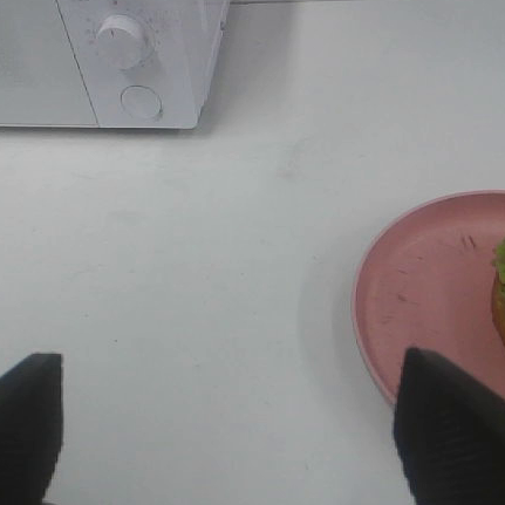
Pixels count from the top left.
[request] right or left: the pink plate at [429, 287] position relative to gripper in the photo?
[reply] right
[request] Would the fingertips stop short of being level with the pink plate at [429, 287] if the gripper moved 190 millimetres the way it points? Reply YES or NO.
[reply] YES
